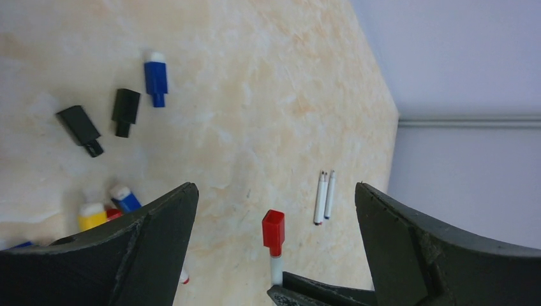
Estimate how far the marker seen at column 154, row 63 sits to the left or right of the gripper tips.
0.090 metres to the left

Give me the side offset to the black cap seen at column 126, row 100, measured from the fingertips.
0.103 metres to the left

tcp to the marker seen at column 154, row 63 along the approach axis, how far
0.100 metres

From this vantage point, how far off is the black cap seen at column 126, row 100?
0.190 metres

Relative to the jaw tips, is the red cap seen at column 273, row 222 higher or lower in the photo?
lower

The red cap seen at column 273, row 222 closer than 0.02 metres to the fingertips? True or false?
false

